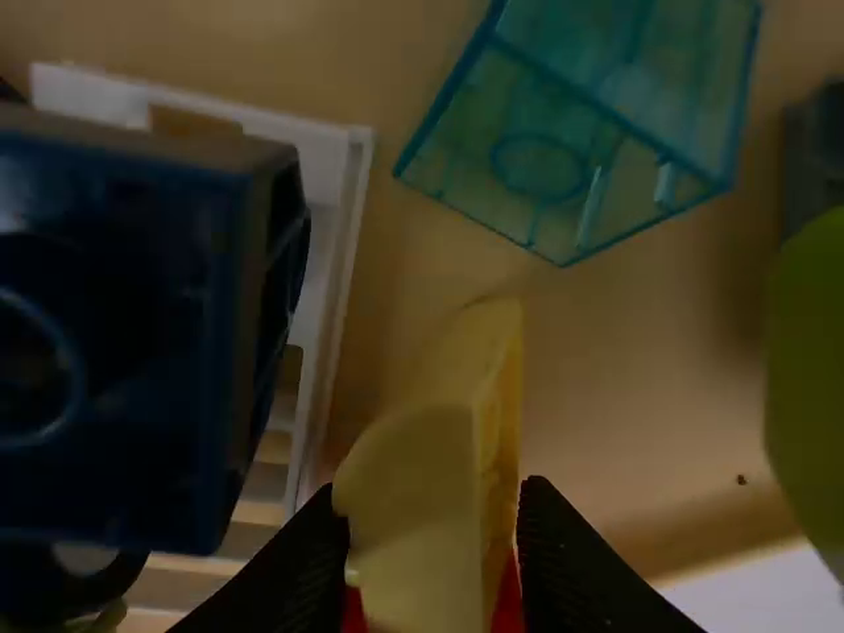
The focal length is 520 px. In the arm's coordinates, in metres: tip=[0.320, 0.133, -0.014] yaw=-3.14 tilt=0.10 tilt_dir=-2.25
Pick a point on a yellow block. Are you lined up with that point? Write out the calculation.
Yellow block: pixel (422, 507)
Spot straight below the gripper: (436, 508)
Error right in the image ≈ -0.004 m
Error up in the image ≈ 0.019 m
Image right, in the arm's axes = (cos(yaw), sin(yaw)) = (cos(-3.14), sin(-3.14)) = (-1.000, -0.002)
Image up, in the arm's axes = (-sin(yaw), cos(yaw)) = (0.002, -1.000)
Move = error right * image right + error up * image up = -0.004 * (-1.000, -0.002) + 0.019 * (0.002, -1.000) = (0.004, -0.019) m
New position = tip + move = (0.320, 0.133) + (0.004, -0.019) = (0.324, 0.114) m
Distance to move = sqrt(0.004^2 + (-0.019)^2) = 0.019 m
Lined up (within 0.02 m)? 0.019 < 0.02, so yes
